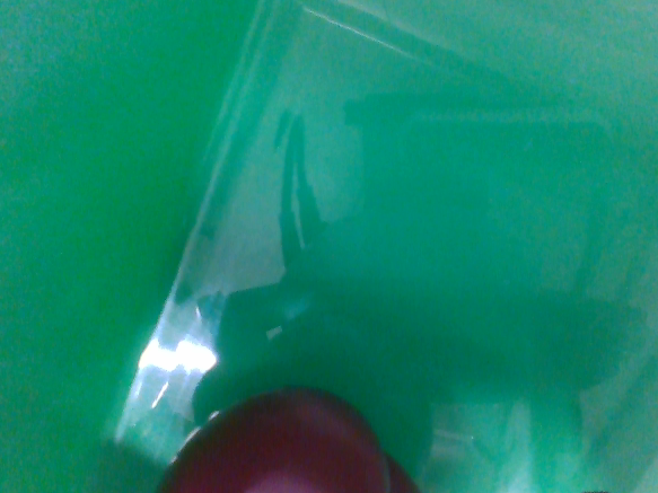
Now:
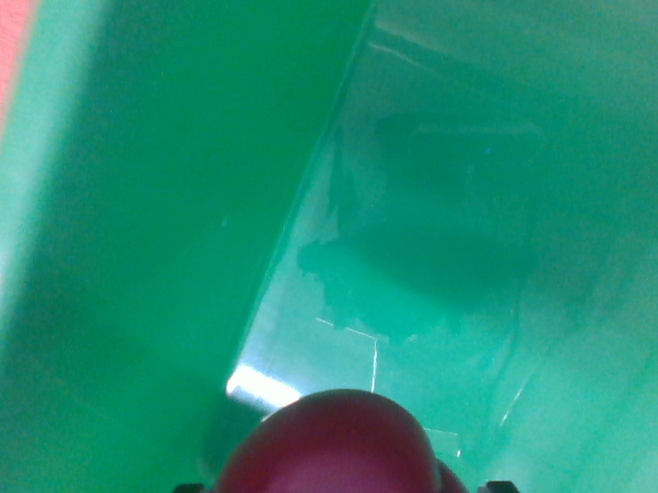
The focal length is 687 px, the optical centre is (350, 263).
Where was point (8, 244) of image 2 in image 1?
out of view
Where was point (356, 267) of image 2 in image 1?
[317, 241]
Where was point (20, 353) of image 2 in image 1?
out of view
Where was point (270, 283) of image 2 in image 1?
[183, 266]
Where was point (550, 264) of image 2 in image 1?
[629, 235]
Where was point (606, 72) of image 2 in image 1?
out of view
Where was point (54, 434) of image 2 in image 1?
out of view
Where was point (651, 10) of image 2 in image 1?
out of view
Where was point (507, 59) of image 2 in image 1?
out of view
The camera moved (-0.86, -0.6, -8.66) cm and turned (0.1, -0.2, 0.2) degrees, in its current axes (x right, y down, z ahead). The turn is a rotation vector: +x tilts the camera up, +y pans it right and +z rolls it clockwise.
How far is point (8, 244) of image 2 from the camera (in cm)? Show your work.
In image 1: out of view, so can't triangulate
Depth: about 11.3 cm
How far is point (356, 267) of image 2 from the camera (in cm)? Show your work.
In image 1: (317, 241)
Lens distortion: small
Without the rotation = (317, 241) rotated by (-0.1, 0.2, -0.2) degrees = (319, 242)
Shift in x = 319 - 356 = -37 px
Pixels from centre = 319 - 350 = -31 px
Depth = (focal length * move right - pixels from centre * move ahead) / shift = (687 * (-0.86) - (-31) * (-8.66)) / (-37) = (-590.82 - 268.46) / (-37) = -859.28 / (-37) = 23.2 cm
